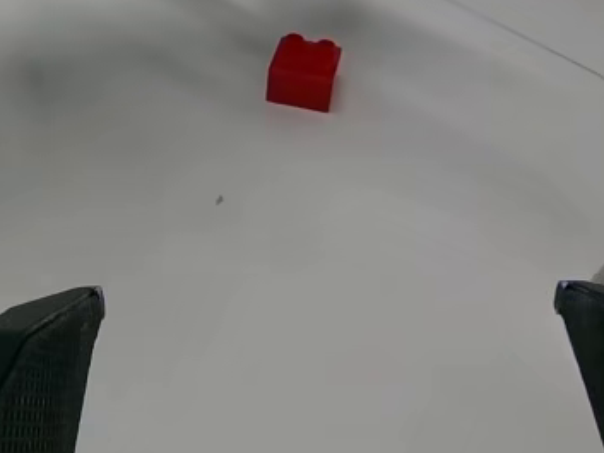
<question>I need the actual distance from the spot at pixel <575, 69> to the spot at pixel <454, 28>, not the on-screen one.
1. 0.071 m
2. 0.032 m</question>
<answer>1.</answer>
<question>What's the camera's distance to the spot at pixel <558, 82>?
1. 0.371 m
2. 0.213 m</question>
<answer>1.</answer>
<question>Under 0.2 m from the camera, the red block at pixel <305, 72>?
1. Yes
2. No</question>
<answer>2.</answer>
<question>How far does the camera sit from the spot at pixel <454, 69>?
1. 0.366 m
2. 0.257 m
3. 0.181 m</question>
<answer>1.</answer>
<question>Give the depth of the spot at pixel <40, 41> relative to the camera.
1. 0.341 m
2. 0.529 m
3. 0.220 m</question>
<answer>1.</answer>
